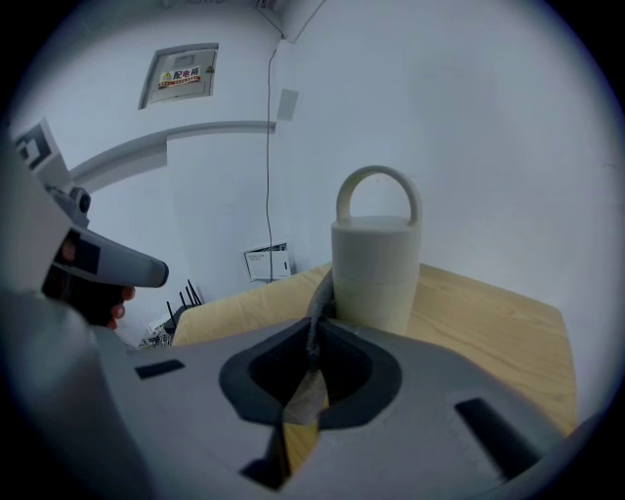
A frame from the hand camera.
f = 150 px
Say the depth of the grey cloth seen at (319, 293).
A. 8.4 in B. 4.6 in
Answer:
B. 4.6 in
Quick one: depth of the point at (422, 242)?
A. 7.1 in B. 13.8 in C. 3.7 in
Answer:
B. 13.8 in
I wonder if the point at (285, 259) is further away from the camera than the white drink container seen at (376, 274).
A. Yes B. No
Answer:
A. Yes
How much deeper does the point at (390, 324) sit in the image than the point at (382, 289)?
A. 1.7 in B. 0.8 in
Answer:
B. 0.8 in
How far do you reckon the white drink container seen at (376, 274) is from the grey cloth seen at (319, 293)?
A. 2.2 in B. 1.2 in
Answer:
A. 2.2 in
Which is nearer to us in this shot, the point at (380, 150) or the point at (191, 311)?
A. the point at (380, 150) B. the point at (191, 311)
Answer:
B. the point at (191, 311)
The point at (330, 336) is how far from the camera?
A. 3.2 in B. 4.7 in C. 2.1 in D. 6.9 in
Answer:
A. 3.2 in
